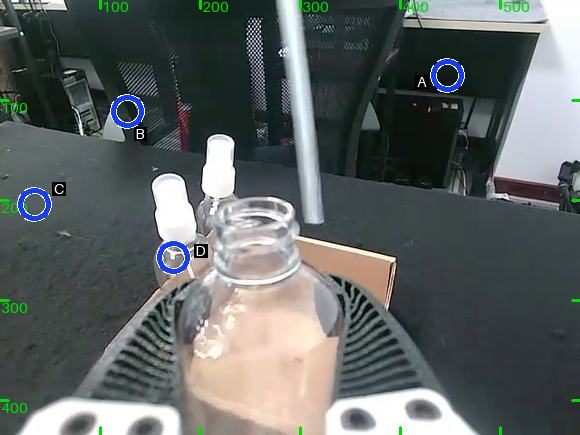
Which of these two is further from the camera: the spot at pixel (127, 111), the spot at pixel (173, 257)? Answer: The spot at pixel (127, 111) is farther.
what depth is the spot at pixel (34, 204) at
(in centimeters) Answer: Its depth is about 44.5 centimeters.
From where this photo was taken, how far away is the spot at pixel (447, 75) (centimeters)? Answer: 170.5 centimeters, roughly.
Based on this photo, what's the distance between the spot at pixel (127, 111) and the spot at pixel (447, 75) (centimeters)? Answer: Just about 146.7 centimeters.
